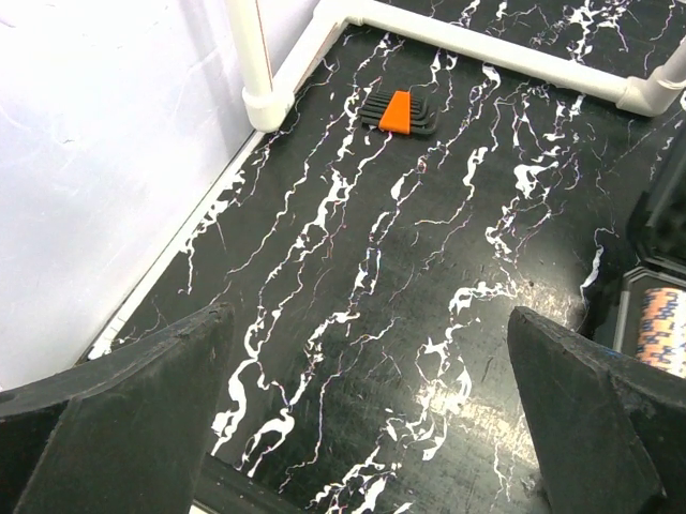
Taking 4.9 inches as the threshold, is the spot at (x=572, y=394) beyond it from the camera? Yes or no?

No

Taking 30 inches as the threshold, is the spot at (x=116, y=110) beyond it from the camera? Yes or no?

No

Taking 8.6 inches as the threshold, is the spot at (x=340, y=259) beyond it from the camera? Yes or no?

Yes

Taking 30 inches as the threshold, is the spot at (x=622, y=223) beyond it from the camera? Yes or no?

No

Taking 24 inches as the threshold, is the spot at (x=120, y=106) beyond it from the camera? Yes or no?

No

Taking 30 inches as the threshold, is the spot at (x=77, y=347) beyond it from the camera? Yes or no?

No

